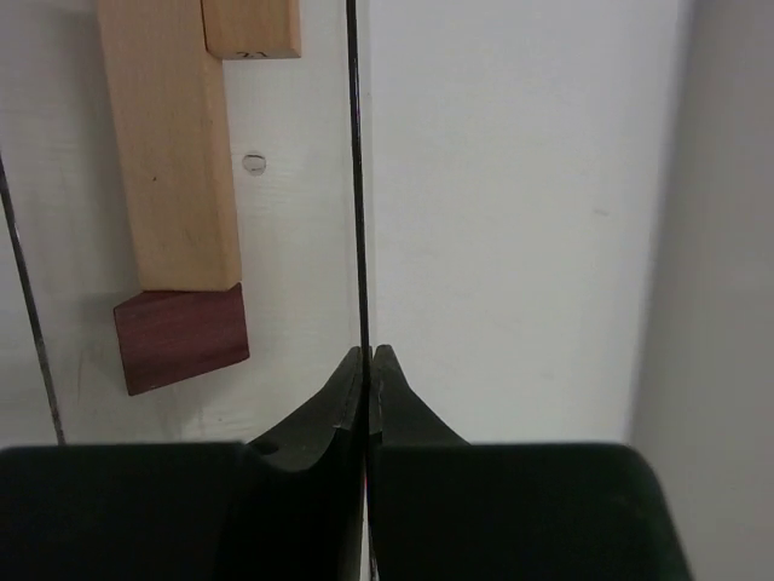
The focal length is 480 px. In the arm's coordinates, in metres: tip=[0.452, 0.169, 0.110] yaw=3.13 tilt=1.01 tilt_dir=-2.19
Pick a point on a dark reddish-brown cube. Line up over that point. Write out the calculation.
Dark reddish-brown cube: pixel (175, 335)
Where the gripper would land: (251, 324)
Offset right in the picture ≈ -0.041 m
Offset up in the picture ≈ 0.005 m (measured parallel to the ground, though from here the point appears below the landing spot)
Picture right, in the arm's axes = (cos(yaw), sin(yaw)) = (cos(3.13), sin(3.13)) = (-1.000, 0.012)
Picture up, in the arm's axes = (-sin(yaw), cos(yaw)) = (-0.012, -1.000)
Move = offset right × picture right + offset up × picture up = -0.041 × (-1.000, 0.012) + 0.005 × (-0.012, -1.000) = (0.041, -0.005) m
Target = tip + move = (0.452, 0.169) + (0.041, -0.005) = (0.493, 0.164) m
Length of the move = √(0.041² + (-0.005)²) = 0.041 m
Already lined up (within 0.02 m)? 0.041 ≥ 0.02, so no
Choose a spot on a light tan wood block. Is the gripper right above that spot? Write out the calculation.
Light tan wood block: pixel (246, 29)
Where the gripper would land: (251, 324)
Offset right in the picture ≈ -0.021 m
Offset up in the picture ≈ 0.103 m
Picture right, in the arm's axes = (cos(yaw), sin(yaw)) = (cos(3.13), sin(3.13)) = (-1.000, 0.012)
Picture up, in the arm's axes = (-sin(yaw), cos(yaw)) = (-0.012, -1.000)
Move = offset right × picture right + offset up × picture up = -0.021 × (-1.000, 0.012) + 0.103 × (-0.012, -1.000) = (0.020, -0.103) m
Target = tip + move = (0.452, 0.169) + (0.020, -0.103) = (0.472, 0.066) m
Length of the move = √(0.020² + (-0.103)²) = 0.105 m
Lined up (within 0.02 m)? 0.105 ≥ 0.02, so no
